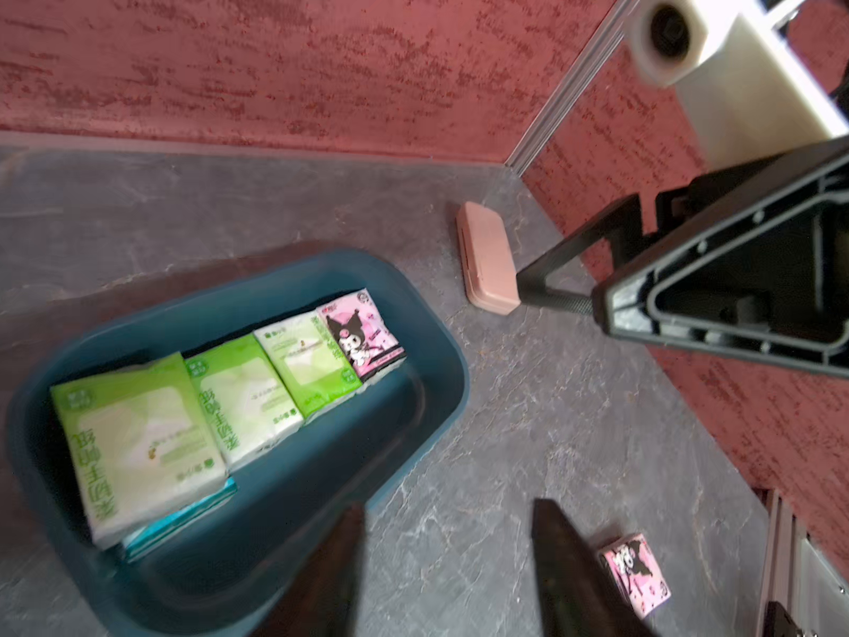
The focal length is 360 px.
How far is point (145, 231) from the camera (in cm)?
29.3
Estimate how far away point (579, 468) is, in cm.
40.4
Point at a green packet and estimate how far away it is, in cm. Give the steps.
Location: (147, 461)
Opposite edges: (121, 370), (163, 516)
Span in pixels = sqrt((163 - 121)**2 + (516 - 370)**2) = 152 px
Actual span ~ 7.2 cm
Distance = focal length * actual span / span in pixels = 360 * 7.2 / 152 = 17.1 cm
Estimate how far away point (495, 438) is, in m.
0.367
